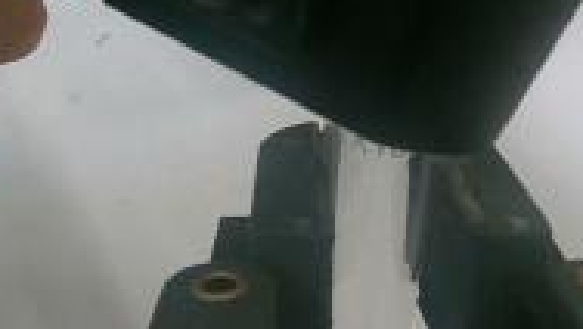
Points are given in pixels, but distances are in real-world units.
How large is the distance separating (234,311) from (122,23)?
0.275 meters

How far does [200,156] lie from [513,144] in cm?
12.1

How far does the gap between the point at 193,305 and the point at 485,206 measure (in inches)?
1.66

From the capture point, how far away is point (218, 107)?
284 mm

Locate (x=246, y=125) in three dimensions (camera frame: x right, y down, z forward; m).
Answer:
(-0.018, -0.015, 0.274)

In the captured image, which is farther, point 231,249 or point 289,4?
point 231,249

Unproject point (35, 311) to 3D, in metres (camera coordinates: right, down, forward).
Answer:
(-0.085, 0.049, 0.225)

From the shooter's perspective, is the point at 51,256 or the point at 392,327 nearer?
the point at 392,327

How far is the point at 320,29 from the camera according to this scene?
0.179 ft

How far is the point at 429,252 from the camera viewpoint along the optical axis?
0.343 feet

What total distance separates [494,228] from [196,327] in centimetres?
4.1

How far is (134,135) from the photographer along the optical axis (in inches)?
10.91

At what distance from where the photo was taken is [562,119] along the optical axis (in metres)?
0.259

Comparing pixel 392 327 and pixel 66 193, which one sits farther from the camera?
pixel 66 193

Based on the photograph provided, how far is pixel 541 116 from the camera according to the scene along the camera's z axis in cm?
26.2

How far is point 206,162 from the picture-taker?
0.861 feet

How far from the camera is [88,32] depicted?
0.329m
